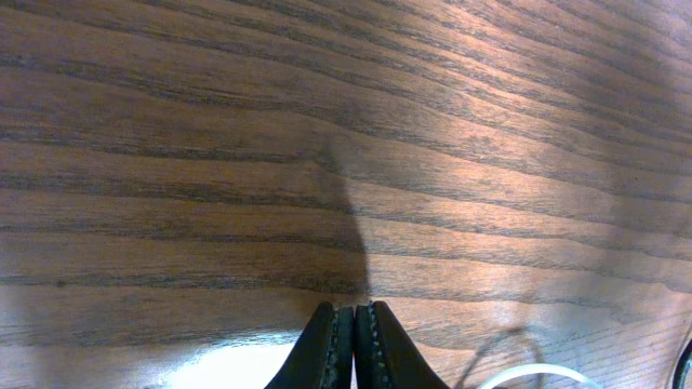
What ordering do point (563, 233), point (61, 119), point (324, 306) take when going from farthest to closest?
point (563, 233)
point (324, 306)
point (61, 119)

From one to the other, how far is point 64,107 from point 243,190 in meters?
0.037

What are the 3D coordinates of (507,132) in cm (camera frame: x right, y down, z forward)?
(5.1, -2.0, 11.2)

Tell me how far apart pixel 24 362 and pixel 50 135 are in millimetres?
47

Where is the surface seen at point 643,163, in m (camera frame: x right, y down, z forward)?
(0.124, -0.013, 0.146)

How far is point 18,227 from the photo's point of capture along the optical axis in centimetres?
6.6

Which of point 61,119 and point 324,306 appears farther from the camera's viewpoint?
point 324,306

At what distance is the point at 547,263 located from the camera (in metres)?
0.135

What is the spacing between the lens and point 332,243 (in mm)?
95

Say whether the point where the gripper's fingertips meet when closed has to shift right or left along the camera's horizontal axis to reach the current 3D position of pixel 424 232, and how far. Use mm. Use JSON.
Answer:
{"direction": "right", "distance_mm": 24}

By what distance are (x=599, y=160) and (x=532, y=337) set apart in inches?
2.95

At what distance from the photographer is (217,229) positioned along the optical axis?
0.082m

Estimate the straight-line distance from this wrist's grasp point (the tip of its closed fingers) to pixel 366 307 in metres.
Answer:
0.006

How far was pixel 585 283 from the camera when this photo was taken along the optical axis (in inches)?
5.84

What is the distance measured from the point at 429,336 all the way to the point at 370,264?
0.038 meters

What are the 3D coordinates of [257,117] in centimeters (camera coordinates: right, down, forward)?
(-2.1, -1.8, 8.0)

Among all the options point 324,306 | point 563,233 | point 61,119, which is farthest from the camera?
point 563,233

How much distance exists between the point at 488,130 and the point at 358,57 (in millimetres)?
48

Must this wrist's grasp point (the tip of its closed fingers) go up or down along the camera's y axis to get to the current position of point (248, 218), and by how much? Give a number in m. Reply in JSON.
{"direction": "up", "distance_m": 0.028}

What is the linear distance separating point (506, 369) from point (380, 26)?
13.5 centimetres

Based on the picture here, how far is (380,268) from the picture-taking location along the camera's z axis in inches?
4.05

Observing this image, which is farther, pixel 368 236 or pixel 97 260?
pixel 368 236

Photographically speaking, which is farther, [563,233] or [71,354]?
[563,233]

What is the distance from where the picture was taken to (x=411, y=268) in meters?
0.108

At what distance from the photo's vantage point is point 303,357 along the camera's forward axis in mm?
62

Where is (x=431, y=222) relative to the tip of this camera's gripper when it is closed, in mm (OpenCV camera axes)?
(26, -26, 12)

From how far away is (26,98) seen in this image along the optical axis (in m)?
0.063
